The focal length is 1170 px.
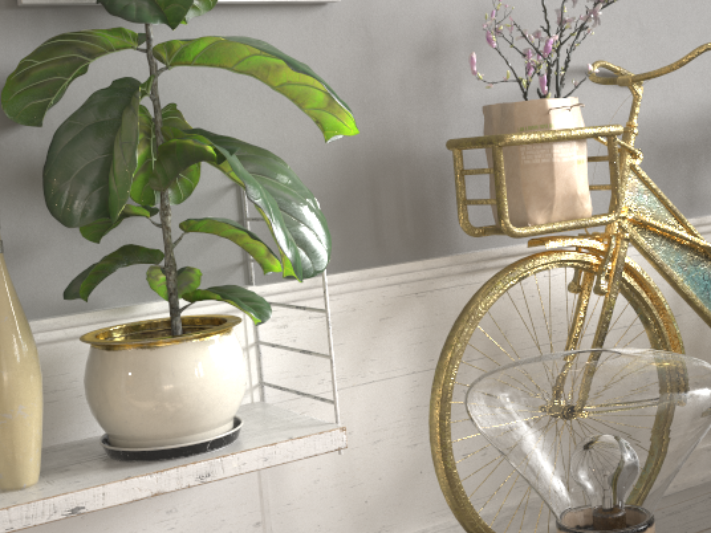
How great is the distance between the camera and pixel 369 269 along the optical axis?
2184mm

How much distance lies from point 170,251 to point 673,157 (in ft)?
4.30

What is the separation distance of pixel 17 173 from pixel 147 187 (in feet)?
0.67

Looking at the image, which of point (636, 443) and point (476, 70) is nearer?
point (636, 443)

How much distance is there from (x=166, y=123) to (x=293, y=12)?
381 millimetres

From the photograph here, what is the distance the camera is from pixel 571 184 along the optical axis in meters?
2.13

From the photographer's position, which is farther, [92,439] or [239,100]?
[239,100]

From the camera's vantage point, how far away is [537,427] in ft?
5.89

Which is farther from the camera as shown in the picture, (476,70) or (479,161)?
(479,161)

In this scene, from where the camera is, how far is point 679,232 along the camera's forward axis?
2332mm

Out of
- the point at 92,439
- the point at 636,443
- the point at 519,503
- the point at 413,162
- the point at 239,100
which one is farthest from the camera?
the point at 519,503

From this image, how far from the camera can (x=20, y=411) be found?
1645 mm

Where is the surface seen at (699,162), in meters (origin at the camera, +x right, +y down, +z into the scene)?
(0.79, -0.24, 2.66)

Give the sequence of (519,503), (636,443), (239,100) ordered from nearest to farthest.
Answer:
(636,443)
(239,100)
(519,503)

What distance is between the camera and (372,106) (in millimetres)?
2206

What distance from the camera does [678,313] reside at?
263 centimetres

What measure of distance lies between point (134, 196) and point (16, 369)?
16.7 inches

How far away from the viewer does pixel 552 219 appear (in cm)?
214

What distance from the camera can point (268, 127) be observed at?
6.88 feet

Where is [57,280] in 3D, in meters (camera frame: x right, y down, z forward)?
(-0.48, 0.02, 1.92)

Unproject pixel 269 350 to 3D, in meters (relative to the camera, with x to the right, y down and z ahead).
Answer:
(-0.15, 0.15, 2.11)

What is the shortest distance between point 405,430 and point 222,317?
55cm

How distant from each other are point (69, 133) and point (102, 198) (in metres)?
0.11
